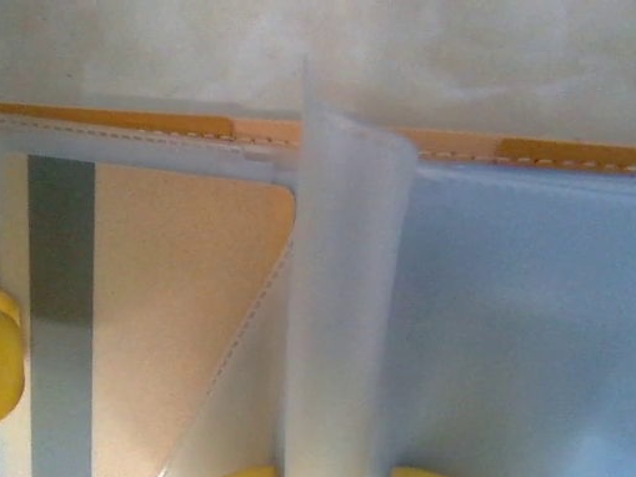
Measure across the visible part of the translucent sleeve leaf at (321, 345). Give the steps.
Physical size ≈ 1.7 cm
Opposite edges: (286, 343), (381, 351)
Size in the image = sqrt((381 - 286)^2 + (351 - 343)^2) = 95 px
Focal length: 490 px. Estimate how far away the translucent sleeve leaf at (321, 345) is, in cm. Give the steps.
Distance from the camera = focal length * physical size / size in the image = 490 * 1.7 / 95 = 8.8 cm
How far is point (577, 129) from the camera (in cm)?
7.6
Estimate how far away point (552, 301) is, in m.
0.080
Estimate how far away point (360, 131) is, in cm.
7.9
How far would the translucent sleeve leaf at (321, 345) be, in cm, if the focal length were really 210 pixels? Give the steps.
Distance from the camera = focal length * physical size / size in the image = 210 * 1.7 / 95 = 3.8 cm
